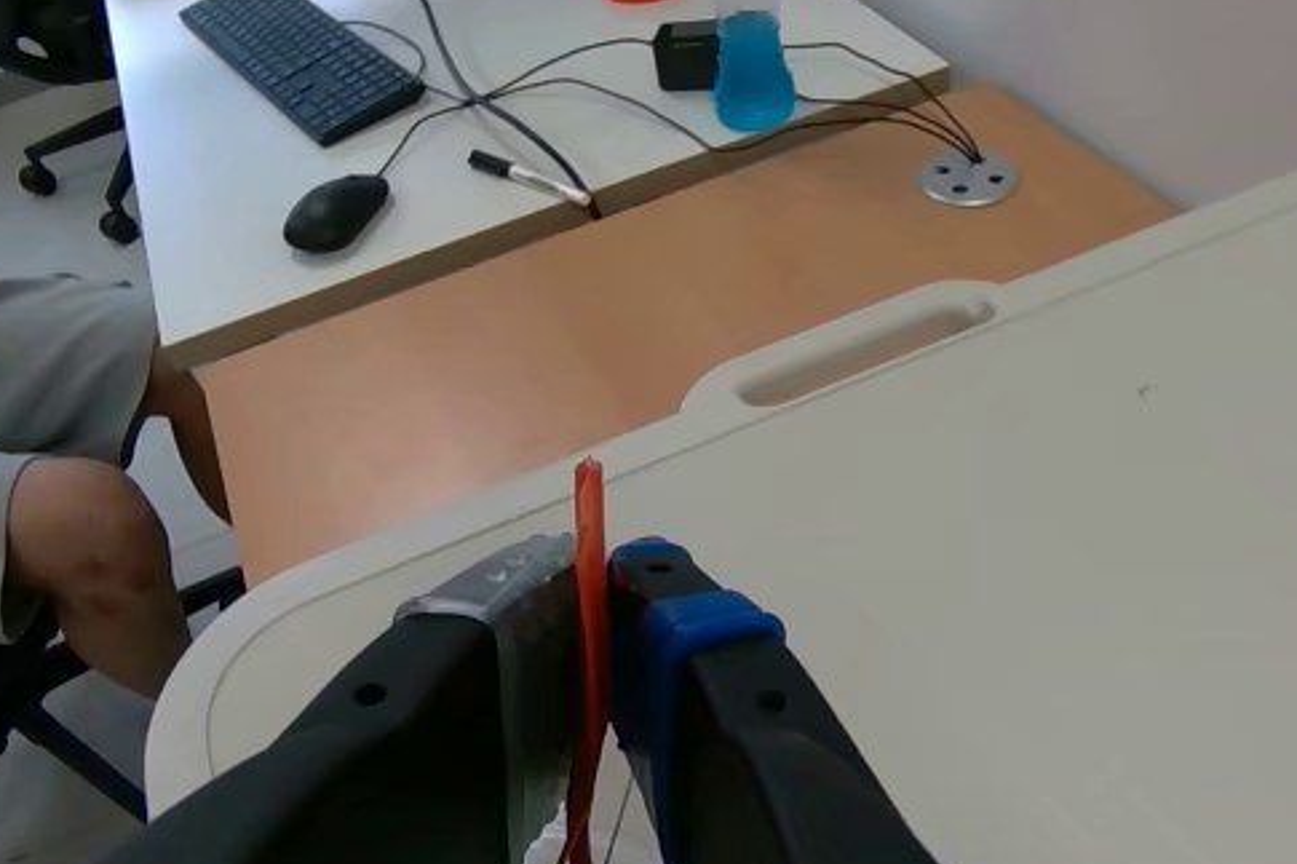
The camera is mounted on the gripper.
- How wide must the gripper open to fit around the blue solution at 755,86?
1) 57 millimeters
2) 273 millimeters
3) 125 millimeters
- 1) 57 millimeters
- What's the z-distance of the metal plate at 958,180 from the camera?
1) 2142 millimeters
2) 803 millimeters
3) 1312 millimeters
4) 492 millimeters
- 2) 803 millimeters
